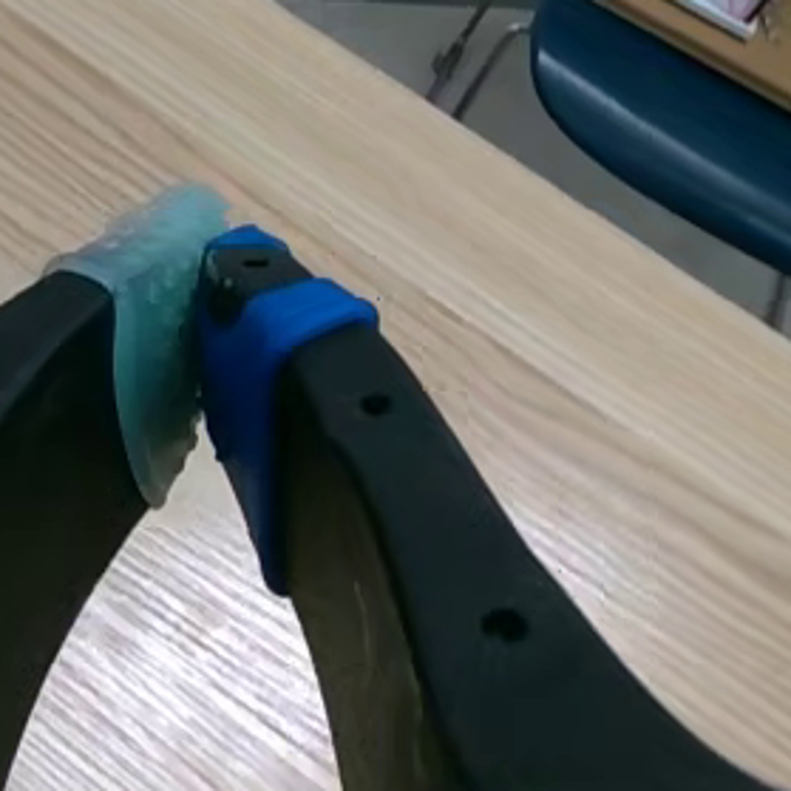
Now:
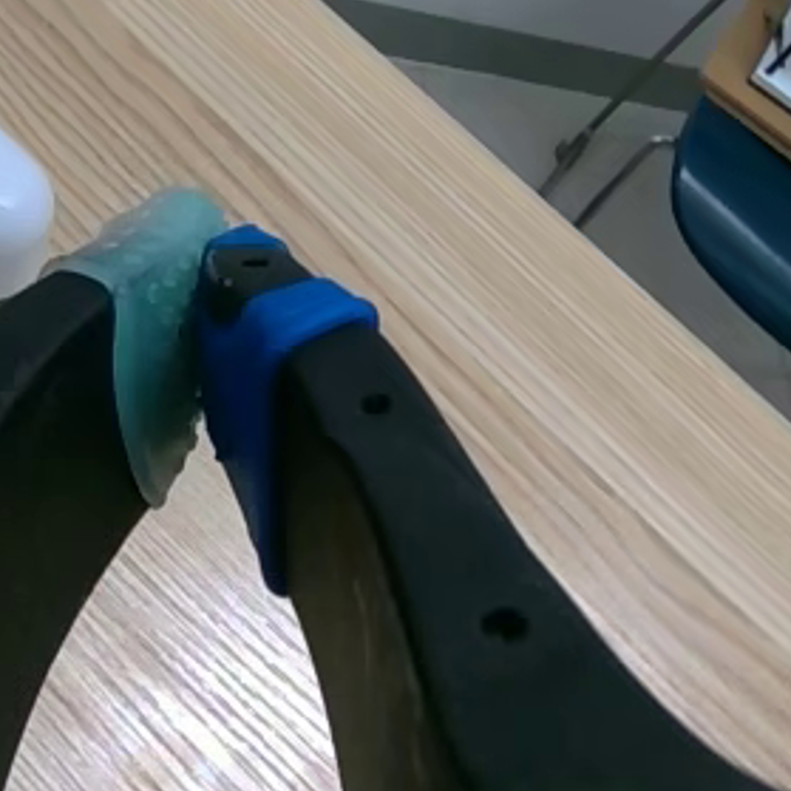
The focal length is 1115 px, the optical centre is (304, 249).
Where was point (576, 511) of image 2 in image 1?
[430, 341]
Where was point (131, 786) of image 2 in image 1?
hidden
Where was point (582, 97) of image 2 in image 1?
[450, 10]
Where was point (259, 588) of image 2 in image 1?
hidden
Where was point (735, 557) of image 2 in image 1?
[589, 361]
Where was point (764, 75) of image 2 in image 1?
out of view
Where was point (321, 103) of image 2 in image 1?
out of view
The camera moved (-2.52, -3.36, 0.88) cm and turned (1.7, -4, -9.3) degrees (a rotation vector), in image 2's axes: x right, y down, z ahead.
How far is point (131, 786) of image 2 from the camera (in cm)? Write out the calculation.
In image 1: hidden, so can't triangulate
Depth ≈ 26.6 cm
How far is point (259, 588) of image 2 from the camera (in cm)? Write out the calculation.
In image 1: hidden, so can't triangulate
Depth ≈ 30.2 cm
